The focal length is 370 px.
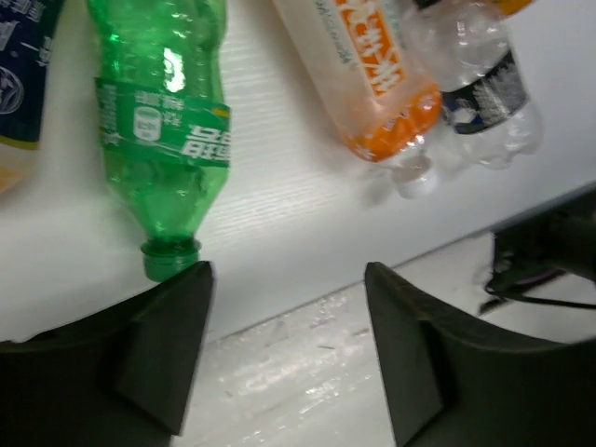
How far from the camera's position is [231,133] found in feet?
0.763

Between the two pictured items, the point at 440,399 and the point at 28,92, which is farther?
the point at 28,92

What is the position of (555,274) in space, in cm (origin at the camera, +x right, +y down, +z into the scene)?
(33.3, 5.9, 47.0)

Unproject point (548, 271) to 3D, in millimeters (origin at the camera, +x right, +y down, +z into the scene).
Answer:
(303, 52, 442)

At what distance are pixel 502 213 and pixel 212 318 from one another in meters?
0.311

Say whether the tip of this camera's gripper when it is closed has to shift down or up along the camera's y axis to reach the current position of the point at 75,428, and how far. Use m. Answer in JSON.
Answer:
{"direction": "down", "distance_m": 0.020}

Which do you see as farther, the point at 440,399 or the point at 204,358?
the point at 204,358

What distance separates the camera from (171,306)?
10.5 cm

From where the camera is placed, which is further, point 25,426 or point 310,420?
point 310,420

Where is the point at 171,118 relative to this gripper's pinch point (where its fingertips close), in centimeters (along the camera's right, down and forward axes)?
(-5.1, -6.5, 1.0)

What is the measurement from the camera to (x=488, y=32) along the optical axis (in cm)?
23.9

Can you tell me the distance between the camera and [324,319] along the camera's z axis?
0.313 m

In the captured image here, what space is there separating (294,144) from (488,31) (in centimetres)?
14.8

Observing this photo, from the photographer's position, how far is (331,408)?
354 millimetres

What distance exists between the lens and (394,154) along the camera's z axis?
0.233 m

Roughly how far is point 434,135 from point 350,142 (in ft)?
0.370

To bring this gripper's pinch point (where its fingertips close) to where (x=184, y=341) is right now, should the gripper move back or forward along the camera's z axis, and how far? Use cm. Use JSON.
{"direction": "back", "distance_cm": 3.4}

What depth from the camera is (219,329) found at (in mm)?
271

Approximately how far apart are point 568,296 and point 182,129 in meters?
0.563

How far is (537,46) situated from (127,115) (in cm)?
36.1

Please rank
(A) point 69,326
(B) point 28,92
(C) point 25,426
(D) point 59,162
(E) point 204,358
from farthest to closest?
1. (E) point 204,358
2. (D) point 59,162
3. (B) point 28,92
4. (A) point 69,326
5. (C) point 25,426

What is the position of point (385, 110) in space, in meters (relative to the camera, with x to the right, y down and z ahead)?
(0.050, -0.070, 0.216)

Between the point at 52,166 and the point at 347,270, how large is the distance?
0.220 metres

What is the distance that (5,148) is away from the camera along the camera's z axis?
5.63 inches

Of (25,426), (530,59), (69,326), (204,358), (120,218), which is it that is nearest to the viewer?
(25,426)

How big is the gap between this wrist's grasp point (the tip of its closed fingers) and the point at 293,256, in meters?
0.132

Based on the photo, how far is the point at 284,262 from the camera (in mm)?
279
